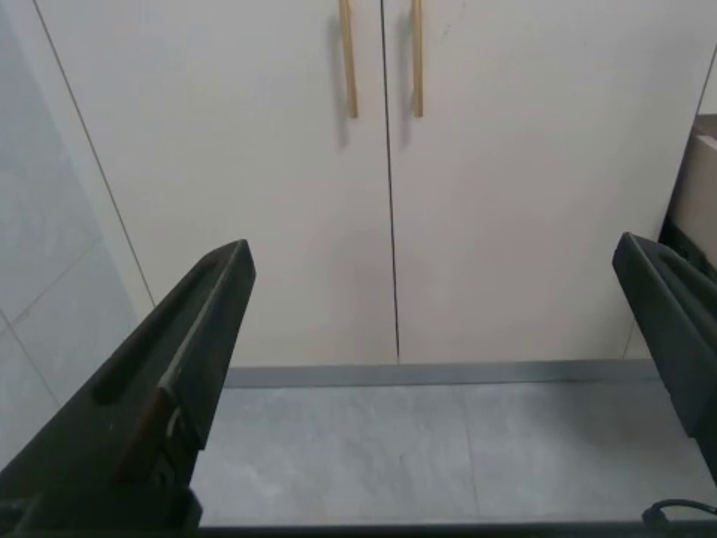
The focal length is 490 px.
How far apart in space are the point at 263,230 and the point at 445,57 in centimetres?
35.7

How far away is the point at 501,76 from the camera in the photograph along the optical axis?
594mm

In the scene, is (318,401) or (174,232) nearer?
(174,232)

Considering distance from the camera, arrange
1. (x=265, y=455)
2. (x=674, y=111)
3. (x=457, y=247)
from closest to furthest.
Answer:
1. (x=674, y=111)
2. (x=457, y=247)
3. (x=265, y=455)

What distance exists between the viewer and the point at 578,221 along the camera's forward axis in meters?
0.699

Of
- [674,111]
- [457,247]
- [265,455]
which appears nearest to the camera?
[674,111]

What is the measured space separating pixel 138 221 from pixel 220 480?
467 mm

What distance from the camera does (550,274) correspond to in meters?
0.756

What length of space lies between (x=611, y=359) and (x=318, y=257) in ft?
1.838

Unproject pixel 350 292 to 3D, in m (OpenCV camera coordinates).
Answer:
(-0.011, 0.039, 0.803)

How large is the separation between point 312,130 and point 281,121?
1.65 inches

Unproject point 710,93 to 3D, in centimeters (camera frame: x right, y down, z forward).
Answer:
(45.0, -22.5, 58.2)

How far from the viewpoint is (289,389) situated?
3.248ft

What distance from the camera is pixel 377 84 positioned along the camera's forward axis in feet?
2.010

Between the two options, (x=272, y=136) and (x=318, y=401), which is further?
(x=318, y=401)

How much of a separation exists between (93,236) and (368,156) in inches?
16.71

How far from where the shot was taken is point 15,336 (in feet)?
1.990

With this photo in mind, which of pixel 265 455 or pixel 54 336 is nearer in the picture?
pixel 54 336

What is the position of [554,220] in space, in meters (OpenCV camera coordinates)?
(0.292, -0.072, 0.700)

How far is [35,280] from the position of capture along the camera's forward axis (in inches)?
25.16

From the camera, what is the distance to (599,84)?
589 mm

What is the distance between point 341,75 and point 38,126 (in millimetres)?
388

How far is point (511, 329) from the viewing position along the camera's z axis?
828 mm
